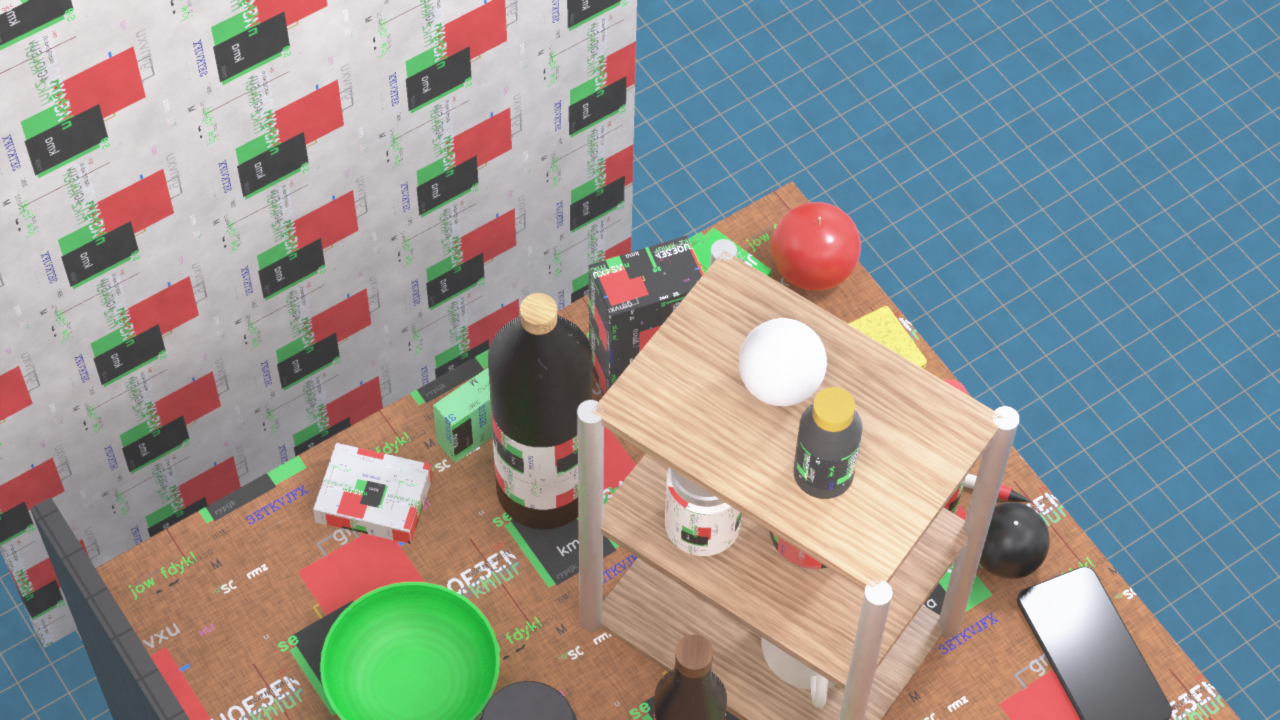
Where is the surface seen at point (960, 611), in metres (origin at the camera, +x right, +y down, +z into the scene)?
(0.279, 0.219, 2.336)

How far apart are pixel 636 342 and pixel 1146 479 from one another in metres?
1.037

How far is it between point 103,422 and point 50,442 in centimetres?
6.1

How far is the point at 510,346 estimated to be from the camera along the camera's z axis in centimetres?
221.7

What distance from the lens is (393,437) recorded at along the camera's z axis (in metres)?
2.476

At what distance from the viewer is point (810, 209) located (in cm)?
252.1

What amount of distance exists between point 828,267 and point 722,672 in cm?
40.6

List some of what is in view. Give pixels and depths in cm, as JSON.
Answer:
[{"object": "ball", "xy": [782, 362], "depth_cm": 200.7}]

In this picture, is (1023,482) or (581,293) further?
(581,293)

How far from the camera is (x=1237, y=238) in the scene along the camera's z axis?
3.401 metres

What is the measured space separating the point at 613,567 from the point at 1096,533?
37.75 inches

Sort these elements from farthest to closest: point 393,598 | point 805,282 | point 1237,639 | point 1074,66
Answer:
1. point 1074,66
2. point 1237,639
3. point 805,282
4. point 393,598

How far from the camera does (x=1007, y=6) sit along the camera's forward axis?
141.02 inches

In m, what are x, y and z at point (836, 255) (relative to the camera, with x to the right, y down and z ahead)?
(0.183, -0.098, 2.506)

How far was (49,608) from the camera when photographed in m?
3.028

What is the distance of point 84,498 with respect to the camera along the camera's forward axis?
2.890 m

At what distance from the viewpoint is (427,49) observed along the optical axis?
262.4 centimetres
